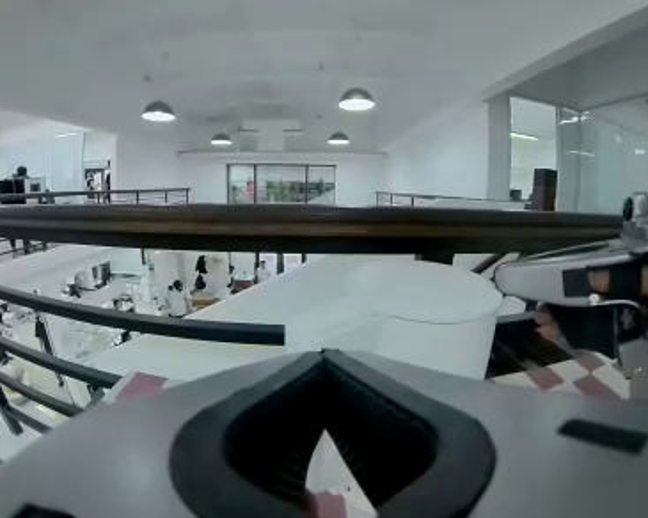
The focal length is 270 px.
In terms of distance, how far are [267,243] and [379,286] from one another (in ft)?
0.787

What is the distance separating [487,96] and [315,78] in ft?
10.175

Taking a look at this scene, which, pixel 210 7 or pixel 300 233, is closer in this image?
pixel 300 233

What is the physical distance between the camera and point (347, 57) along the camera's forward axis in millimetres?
3564

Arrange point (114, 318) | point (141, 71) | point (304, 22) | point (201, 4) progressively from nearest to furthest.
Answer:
point (114, 318), point (201, 4), point (304, 22), point (141, 71)

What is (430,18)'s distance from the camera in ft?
8.364

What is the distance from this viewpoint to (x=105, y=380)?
50.5cm

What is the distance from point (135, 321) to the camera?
47.0 centimetres

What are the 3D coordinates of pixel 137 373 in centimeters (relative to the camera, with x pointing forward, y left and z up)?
(41.0, 32.4, -21.4)

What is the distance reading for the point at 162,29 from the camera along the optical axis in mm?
2557

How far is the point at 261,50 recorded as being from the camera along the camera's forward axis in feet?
11.112

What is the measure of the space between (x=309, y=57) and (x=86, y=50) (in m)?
3.495

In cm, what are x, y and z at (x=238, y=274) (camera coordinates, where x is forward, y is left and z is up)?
(674.3, 217.9, -42.1)

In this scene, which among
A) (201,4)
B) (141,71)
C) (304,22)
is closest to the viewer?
(201,4)

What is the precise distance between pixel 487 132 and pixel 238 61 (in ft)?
12.997

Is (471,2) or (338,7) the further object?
(338,7)

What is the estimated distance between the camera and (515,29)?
153.5 centimetres

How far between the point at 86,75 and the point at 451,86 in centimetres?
527.4

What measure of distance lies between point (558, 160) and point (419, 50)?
8.794 feet

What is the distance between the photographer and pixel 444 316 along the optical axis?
0.172 m

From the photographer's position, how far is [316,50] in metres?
3.400

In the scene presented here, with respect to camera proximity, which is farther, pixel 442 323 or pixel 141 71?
pixel 141 71

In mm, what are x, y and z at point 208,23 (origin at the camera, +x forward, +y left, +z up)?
(2657, 1612, 3210)
